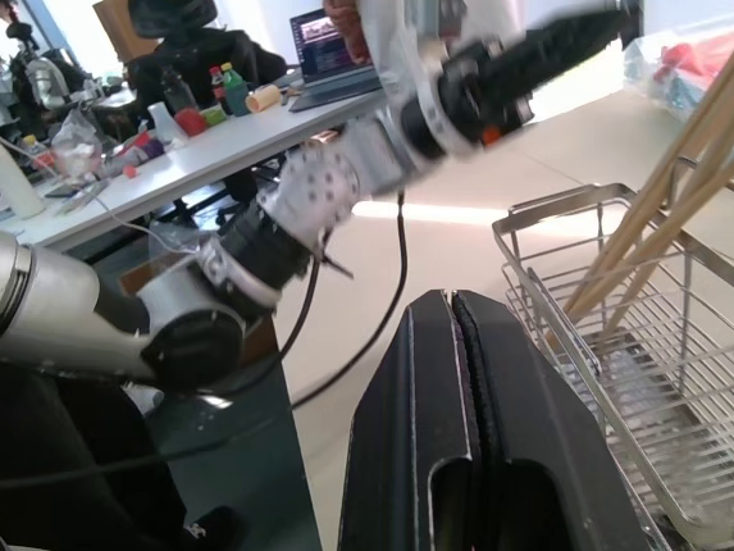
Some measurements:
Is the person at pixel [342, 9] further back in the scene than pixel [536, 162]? yep
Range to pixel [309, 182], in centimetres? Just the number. 33.8
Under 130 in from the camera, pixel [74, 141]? yep
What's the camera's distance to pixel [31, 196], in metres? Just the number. 1.234
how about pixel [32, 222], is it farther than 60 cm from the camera yep
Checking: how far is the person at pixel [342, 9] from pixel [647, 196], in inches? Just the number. 36.2
